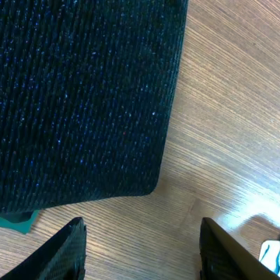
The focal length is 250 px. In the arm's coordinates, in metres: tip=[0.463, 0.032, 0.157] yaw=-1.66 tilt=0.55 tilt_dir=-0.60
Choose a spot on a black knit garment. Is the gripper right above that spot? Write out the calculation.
Black knit garment: at (29, 101)
Going straight down, the gripper lands at: (116, 199)
Gap right in the image ≈ -0.044 m
Gap up in the image ≈ 0.050 m
Image right, in the arm's axes = (cos(yaw), sin(yaw)) = (cos(-1.66), sin(-1.66)) = (-0.089, -0.996)
Image up, in the arm's axes = (-sin(yaw), cos(yaw)) = (0.996, -0.089)
Move = gap right × image right + gap up × image up = -0.044 × (-0.089, -0.996) + 0.050 × (0.996, -0.089) = (0.054, 0.039) m
Target = tip + move = (0.463, 0.032) + (0.054, 0.039) = (0.517, 0.071) m
Length of the move = √(0.054² + 0.039²) = 0.067 m
Lined up (within 0.02 m)? 0.067 ≥ 0.02, so no
